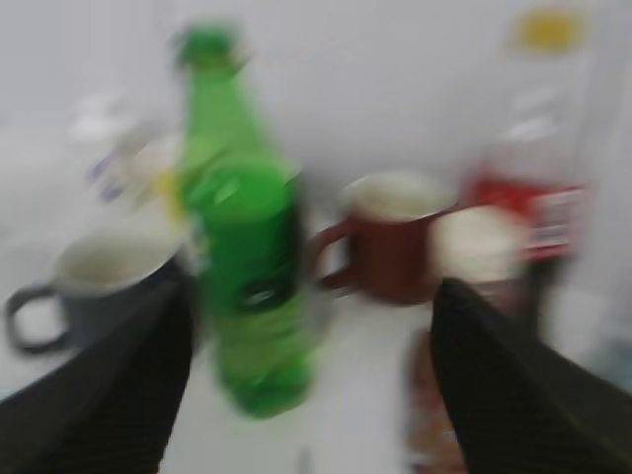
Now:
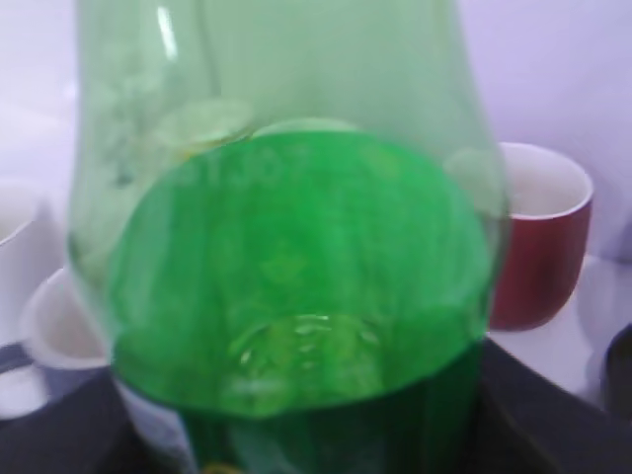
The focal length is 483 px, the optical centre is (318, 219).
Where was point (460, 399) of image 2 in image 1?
on the gripper
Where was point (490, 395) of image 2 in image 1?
on the gripper
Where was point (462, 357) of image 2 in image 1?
on the gripper
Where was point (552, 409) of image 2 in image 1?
on the gripper
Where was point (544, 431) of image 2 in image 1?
on the gripper
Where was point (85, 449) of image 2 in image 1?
on the gripper
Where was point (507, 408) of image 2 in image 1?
on the gripper
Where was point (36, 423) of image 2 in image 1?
on the gripper
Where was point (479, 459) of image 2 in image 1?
on the gripper
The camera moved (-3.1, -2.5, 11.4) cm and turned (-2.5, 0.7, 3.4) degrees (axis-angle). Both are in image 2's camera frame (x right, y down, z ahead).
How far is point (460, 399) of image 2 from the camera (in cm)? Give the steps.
Match in image 1: it moves with the camera, so can't triangulate
Estimated depth ~ 7.4 cm
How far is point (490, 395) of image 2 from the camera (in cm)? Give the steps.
Match in image 1: it moves with the camera, so can't triangulate
Estimated depth ~ 7.2 cm
